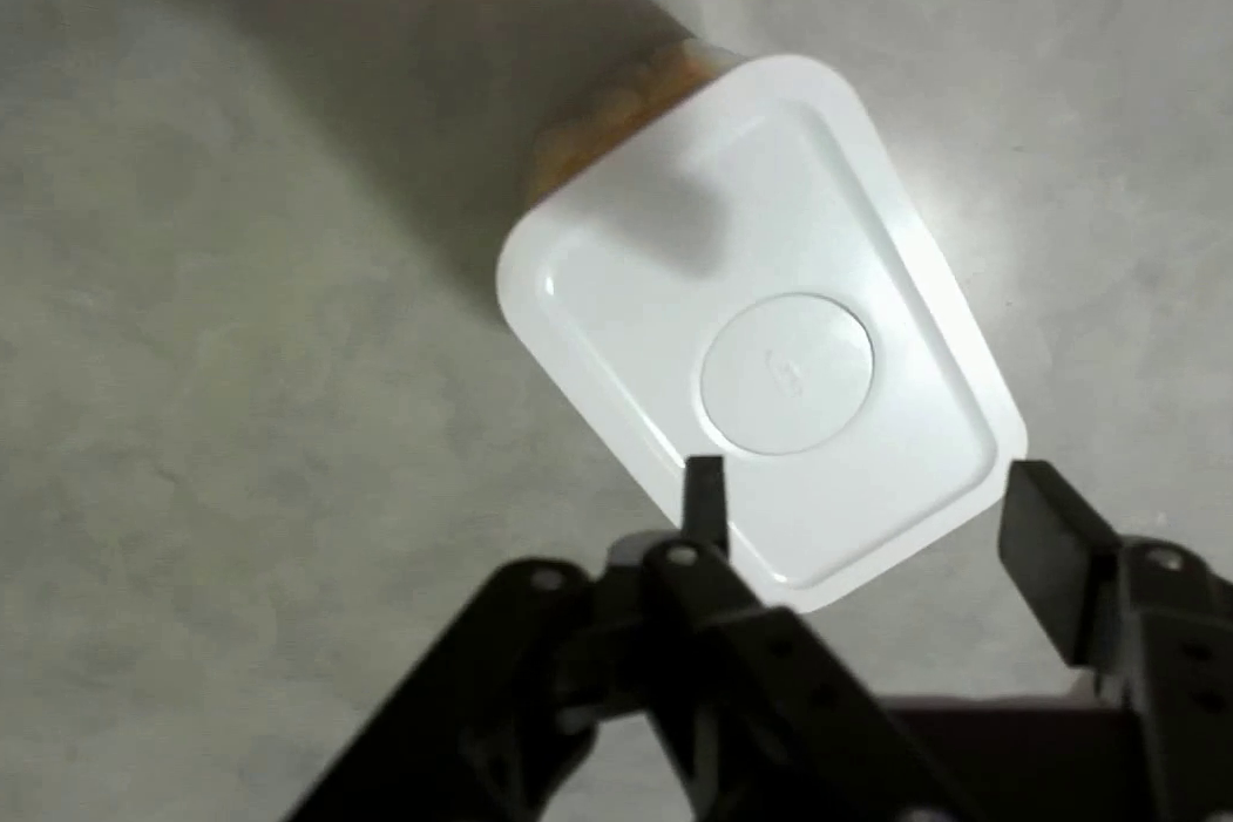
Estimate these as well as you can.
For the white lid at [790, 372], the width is 10.6cm.
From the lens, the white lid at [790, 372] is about 24.6cm away.
